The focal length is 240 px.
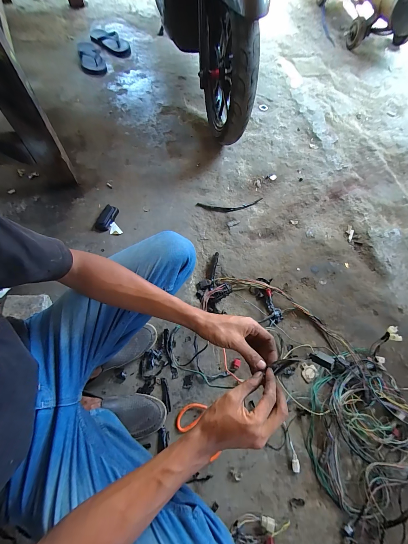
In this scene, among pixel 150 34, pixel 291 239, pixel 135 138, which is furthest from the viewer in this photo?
pixel 150 34

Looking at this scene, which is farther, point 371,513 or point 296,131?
point 296,131

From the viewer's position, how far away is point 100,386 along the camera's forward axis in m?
0.680

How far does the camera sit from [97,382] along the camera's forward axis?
67.5 centimetres

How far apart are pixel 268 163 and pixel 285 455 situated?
3.644ft

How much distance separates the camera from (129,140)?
1.081m

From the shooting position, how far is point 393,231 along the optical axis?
37.82 inches

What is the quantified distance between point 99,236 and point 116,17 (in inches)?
66.55

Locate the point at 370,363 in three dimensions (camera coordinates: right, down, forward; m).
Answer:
(0.513, 0.281, 0.727)

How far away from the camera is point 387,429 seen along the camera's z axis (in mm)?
658

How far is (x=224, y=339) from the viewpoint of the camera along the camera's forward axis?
1.308ft

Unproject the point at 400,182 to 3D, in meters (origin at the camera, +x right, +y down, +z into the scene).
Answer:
(0.923, -0.420, 1.110)

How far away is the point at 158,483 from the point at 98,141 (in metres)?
1.227

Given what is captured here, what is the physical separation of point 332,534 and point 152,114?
1625mm

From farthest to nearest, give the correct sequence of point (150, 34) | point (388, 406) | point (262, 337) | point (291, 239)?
1. point (150, 34)
2. point (291, 239)
3. point (388, 406)
4. point (262, 337)

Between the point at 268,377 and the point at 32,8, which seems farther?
the point at 32,8

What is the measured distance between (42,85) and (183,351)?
4.513ft

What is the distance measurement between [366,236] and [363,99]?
943 mm

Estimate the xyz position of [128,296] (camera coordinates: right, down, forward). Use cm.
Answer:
(-13.7, 4.4, 43.1)

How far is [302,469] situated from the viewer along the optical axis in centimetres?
63.7

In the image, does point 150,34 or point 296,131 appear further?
point 150,34

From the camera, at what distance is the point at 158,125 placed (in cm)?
112.2

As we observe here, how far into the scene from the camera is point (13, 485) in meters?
0.391
